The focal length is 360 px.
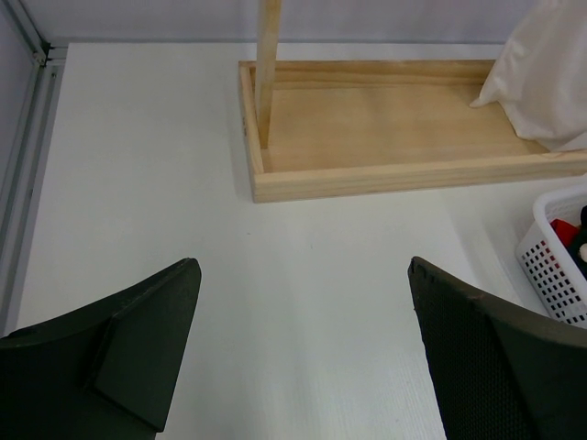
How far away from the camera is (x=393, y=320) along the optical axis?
451 millimetres

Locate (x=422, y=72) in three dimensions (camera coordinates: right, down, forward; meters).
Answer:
(0.223, -0.266, 0.640)

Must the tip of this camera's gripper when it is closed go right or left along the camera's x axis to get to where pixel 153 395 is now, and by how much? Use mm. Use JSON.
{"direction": "left", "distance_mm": 44}

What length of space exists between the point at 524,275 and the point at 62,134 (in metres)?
0.701

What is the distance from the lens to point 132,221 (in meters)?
0.473

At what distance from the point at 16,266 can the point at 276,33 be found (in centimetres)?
41.9

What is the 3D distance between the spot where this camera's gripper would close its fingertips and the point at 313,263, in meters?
0.329

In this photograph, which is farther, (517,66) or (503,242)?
(517,66)

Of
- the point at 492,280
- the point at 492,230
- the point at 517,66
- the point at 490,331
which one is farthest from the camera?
the point at 517,66

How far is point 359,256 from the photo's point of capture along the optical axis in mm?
488

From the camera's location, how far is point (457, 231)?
0.526 meters

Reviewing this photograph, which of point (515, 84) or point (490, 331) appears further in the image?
point (515, 84)

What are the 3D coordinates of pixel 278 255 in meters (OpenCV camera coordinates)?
(-0.026, 0.046, 0.475)

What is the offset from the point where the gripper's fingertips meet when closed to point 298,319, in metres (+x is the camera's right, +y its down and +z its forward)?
(-0.001, 0.102, 0.289)

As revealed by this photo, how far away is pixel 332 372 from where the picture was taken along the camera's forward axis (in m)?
0.413

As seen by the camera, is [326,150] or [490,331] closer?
[490,331]

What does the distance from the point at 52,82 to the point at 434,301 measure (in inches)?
27.51

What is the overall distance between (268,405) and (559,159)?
1.833 ft

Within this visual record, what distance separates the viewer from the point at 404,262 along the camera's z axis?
491 millimetres

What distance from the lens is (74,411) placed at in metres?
0.072

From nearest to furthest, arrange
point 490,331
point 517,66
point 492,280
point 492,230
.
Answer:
1. point 490,331
2. point 492,280
3. point 492,230
4. point 517,66

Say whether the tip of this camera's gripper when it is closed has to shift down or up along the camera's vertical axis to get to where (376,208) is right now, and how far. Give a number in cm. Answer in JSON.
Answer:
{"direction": "up", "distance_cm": 3.7}

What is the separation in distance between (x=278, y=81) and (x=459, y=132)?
0.326 meters

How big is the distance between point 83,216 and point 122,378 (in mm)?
450

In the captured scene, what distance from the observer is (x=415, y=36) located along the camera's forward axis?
2.478 feet

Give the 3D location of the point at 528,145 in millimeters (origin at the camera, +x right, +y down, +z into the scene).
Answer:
(407, -133, 626)

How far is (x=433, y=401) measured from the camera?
1.347 feet
